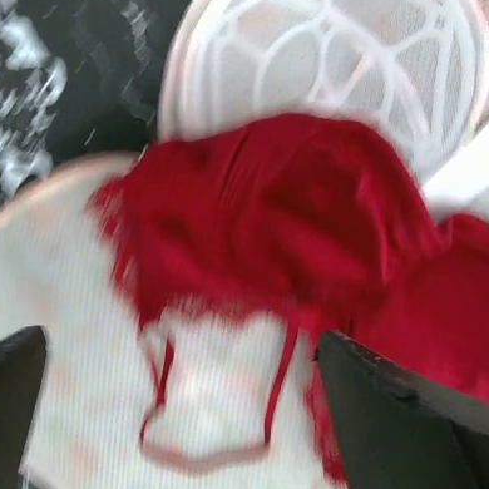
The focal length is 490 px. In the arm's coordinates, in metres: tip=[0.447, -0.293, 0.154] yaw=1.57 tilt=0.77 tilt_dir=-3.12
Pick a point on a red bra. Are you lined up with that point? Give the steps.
Red bra: pixel (292, 216)
Spot straight below the gripper: (191, 290)
Offset right in the picture ≈ 0.050 m
Offset up in the picture ≈ 0.040 m
Picture right, in the arm's axes = (cos(yaw), sin(yaw)) = (cos(1.57), sin(1.57)) = (0.001, 1.000)
Picture up, in the arm's axes = (-sin(yaw), cos(yaw)) = (-1.000, 0.001)
Move = offset right × picture right + offset up × picture up = 0.050 × (0.001, 1.000) + 0.040 × (-1.000, 0.001) = (-0.040, 0.050) m
Target = tip + move = (0.447, -0.293) + (-0.040, 0.050) = (0.407, -0.243) m
Length of the move = √((-0.040)² + 0.050²) = 0.064 m
Lined up (within 0.02 m)? 0.064 ≥ 0.02, so no
